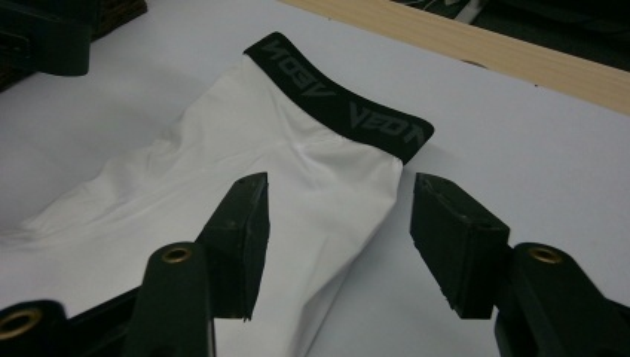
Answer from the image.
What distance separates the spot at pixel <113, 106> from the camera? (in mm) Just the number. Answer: 272
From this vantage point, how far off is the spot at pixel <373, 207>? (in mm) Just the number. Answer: 209
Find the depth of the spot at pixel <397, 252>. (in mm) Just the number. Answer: 193
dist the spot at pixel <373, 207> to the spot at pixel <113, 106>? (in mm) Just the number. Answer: 232
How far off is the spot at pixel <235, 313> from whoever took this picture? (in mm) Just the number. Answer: 73
